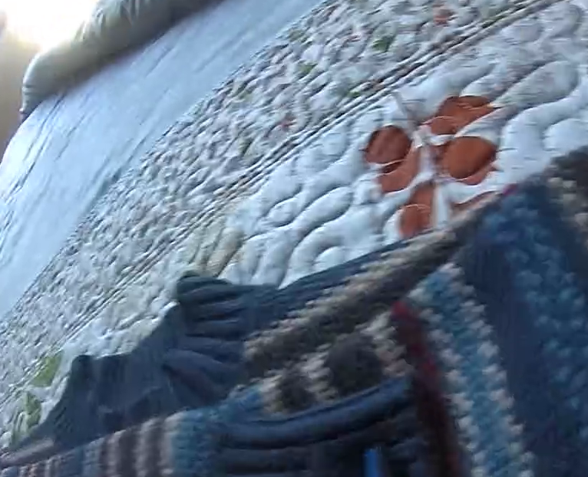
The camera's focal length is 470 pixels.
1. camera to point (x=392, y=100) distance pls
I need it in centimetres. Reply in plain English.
The camera sees point (x=392, y=100) at a depth of 20.5 cm.
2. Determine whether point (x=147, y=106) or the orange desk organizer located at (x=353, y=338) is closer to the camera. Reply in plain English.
This image doesn't seem to have an orange desk organizer in it.
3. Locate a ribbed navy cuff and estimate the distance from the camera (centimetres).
(x=288, y=449), 12.3 cm
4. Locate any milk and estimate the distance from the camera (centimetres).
I can't tell, because I don't see any milk.
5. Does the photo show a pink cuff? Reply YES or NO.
NO
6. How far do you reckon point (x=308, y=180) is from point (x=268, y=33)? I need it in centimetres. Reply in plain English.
The segment joining point (x=308, y=180) and point (x=268, y=33) has a length of 21.8 cm.
